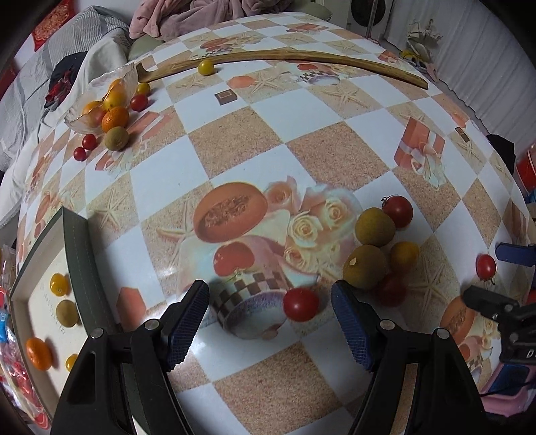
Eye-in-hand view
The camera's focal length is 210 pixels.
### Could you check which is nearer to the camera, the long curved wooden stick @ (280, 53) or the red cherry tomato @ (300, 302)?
The red cherry tomato.

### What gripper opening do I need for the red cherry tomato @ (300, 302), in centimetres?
About 2.0 cm.

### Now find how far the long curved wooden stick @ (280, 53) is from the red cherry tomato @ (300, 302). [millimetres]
About 290 mm.

